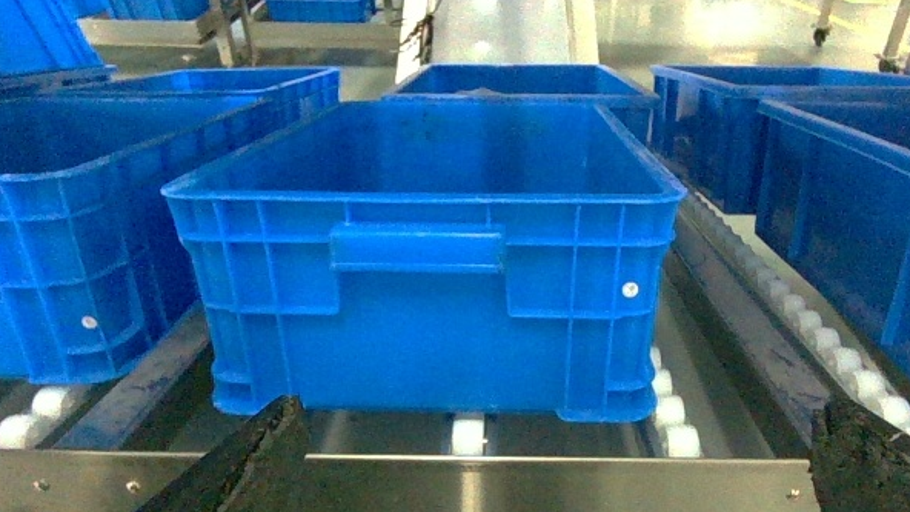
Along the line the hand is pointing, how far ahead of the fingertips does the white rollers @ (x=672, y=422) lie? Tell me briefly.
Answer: Approx. 0.26 meters.
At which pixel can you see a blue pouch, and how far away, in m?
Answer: I can't find the blue pouch in this picture.
